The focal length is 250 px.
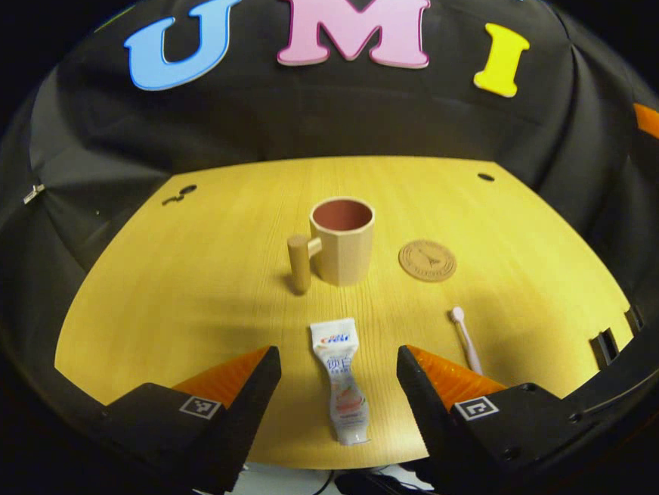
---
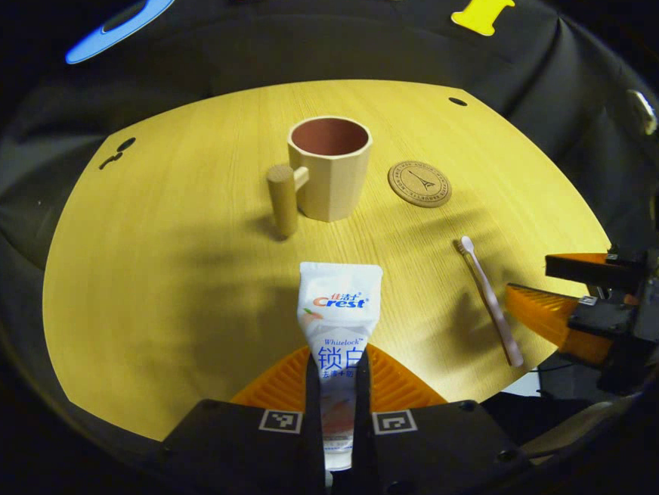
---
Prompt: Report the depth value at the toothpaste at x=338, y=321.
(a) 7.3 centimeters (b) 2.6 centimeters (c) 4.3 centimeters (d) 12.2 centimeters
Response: d

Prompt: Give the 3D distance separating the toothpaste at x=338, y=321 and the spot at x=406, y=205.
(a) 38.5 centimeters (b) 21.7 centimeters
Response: b

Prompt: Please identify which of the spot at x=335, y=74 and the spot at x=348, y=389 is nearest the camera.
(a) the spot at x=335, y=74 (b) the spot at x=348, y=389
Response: b

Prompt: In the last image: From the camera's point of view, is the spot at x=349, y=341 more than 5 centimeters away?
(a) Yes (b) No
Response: a

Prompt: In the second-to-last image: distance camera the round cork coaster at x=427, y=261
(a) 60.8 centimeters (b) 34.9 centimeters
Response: b

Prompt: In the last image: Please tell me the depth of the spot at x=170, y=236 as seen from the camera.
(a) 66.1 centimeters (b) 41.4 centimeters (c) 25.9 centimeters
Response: c

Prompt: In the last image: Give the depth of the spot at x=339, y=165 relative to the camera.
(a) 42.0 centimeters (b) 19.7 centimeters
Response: b

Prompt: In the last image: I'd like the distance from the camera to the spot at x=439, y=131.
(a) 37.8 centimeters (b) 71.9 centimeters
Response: a

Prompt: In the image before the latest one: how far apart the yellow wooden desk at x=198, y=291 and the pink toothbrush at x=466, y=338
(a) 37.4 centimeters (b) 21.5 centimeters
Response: a

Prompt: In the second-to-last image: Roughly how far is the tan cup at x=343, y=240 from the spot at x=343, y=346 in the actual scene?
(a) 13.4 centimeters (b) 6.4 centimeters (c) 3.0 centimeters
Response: a

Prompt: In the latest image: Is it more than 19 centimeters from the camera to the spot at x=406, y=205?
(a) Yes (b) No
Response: a

